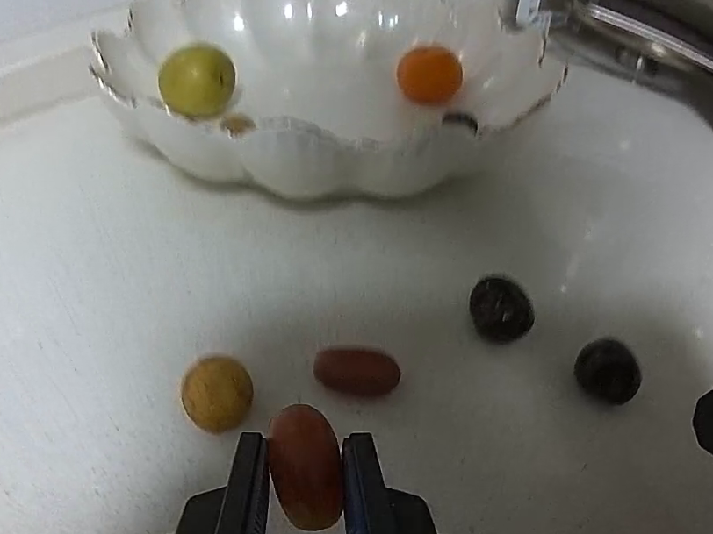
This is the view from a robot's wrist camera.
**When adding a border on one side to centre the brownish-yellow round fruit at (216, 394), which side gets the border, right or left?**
left

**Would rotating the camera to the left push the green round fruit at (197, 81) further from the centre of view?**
no

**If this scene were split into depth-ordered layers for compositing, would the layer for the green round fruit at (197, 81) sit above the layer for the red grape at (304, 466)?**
no

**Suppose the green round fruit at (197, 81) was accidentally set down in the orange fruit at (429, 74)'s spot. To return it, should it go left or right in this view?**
left

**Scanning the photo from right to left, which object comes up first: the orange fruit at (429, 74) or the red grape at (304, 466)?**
the orange fruit

